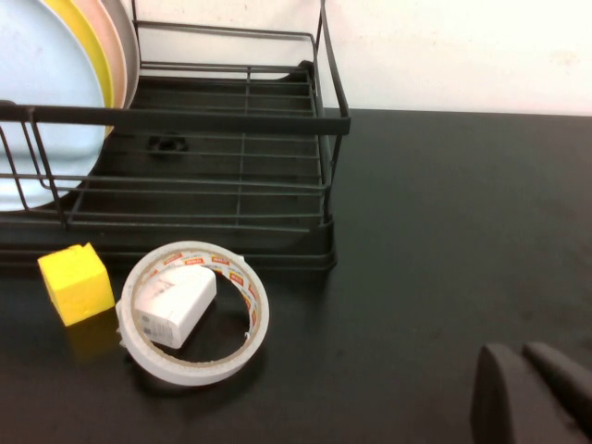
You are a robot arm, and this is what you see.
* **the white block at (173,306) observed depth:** 36.6 cm.
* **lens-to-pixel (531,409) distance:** 8.7 cm.
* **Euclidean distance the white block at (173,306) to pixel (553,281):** 30.5 cm.
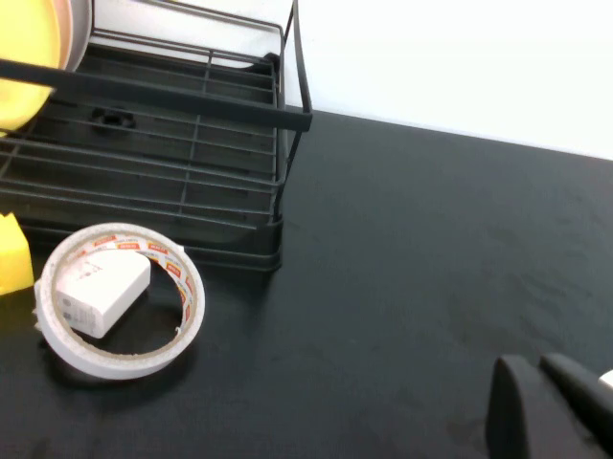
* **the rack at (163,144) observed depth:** 52.4 cm.
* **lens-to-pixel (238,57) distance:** 65.1 cm.
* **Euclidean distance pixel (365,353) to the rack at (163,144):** 26.5 cm.
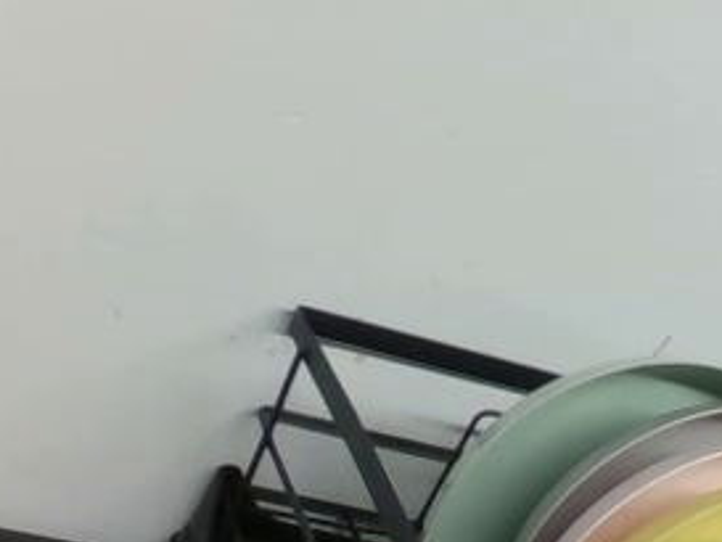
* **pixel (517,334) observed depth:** 78.0 cm.
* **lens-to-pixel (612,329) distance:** 79.2 cm.
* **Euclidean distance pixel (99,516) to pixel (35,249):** 14.1 cm.
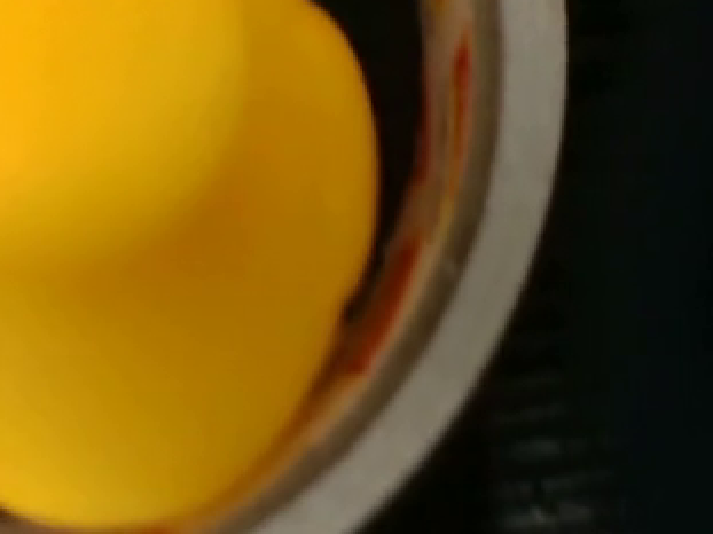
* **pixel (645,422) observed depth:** 14.2 cm.
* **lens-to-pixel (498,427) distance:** 14.0 cm.
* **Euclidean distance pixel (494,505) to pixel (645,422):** 1.8 cm.
